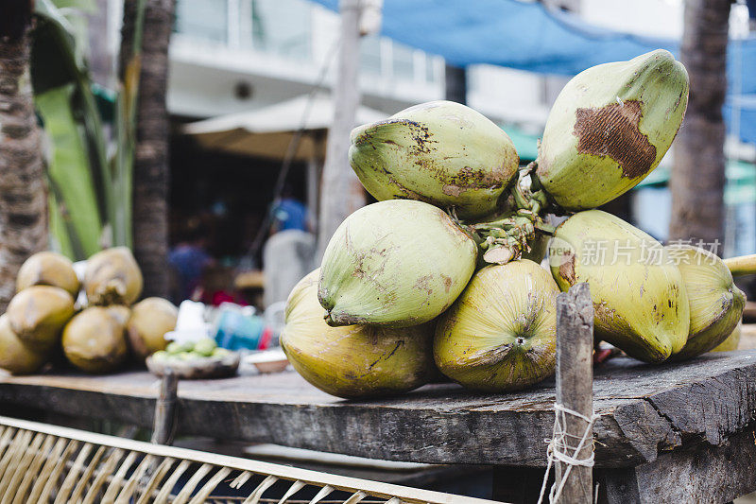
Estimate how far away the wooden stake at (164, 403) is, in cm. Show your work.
Edge pixels: (169, 371), (160, 444)
Physical size ≈ 20.8 cm
Apparent size = √((169 − 160)² + (444 − 371)²) = 74 px
Focal length ≈ 610 px
Distance from the camera = focal length × physical size / apparent size = 610 × 20.8 / 74 = 171.5 cm
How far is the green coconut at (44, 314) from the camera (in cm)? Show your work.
Edge pixels: (57, 287), (25, 342)
Physical size ≈ 25.4 cm
Apparent size = √((57 − 25)² + (342 − 287)²) = 64 px
Distance from the camera = focal length × physical size / apparent size = 610 × 25.4 / 64 = 242.1 cm
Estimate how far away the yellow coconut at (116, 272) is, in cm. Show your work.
Edge pixels: (82, 278), (143, 278)
Physical size ≈ 26.3 cm
Apparent size = 143 − 82 = 61 px
Distance from the camera = focal length × physical size / apparent size = 610 × 26.3 / 61 = 263.0 cm
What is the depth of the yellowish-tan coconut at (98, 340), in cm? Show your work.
Edge pixels: (94, 306), (94, 373)
Physical size ≈ 27.0 cm
Apparent size = 373 − 306 = 67 px
Distance from the camera = focal length × physical size / apparent size = 610 × 27.0 / 67 = 245.8 cm
